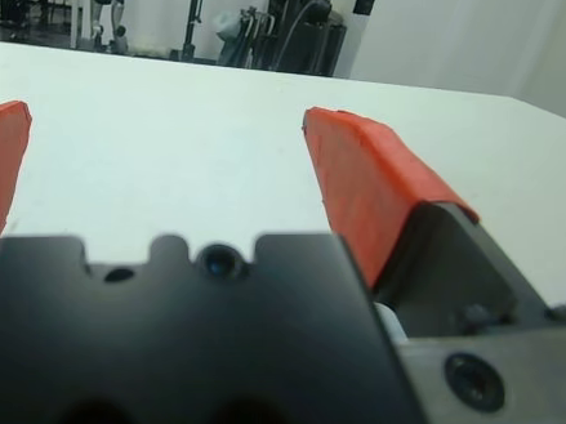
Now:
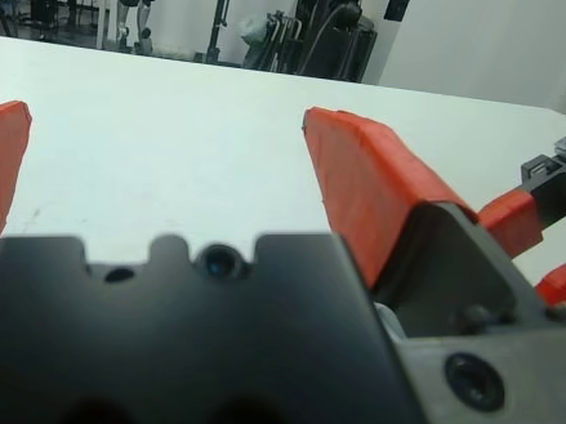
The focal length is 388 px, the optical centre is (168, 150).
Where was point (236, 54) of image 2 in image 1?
[211, 51]
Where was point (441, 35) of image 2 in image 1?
[407, 28]
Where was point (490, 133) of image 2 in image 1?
[460, 122]
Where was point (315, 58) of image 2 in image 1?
[288, 53]
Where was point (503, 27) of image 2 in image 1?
[465, 19]
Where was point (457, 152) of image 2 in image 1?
[430, 142]
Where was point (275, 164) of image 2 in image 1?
[258, 159]
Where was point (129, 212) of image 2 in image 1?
[117, 214]
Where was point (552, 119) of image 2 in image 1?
[520, 108]
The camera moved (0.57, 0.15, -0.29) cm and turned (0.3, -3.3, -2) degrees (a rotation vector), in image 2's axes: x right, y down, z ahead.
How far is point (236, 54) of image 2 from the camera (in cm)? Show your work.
In image 1: (211, 51)
Lens distortion: small
With the camera's turn undone = (211, 51) rotated by (-0.3, 3.3, 2) degrees = (237, 54)
Parallax in x = 237 - 236 = 1 px, too small to triangulate
Depth ≈ 271.0 cm
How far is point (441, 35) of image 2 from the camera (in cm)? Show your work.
In image 1: (407, 28)
Lens distortion: small
With the camera's turn undone = (407, 28) rotated by (-0.3, 3.3, 2) degrees = (443, 35)
Parallax in x = 443 - 441 = 2 px, too small to triangulate
Depth ≈ 234.1 cm
